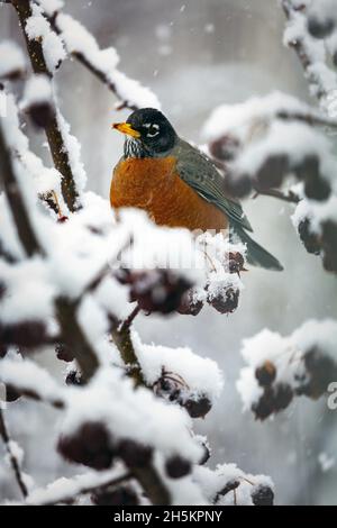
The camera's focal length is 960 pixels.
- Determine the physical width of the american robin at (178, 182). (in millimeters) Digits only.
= 76
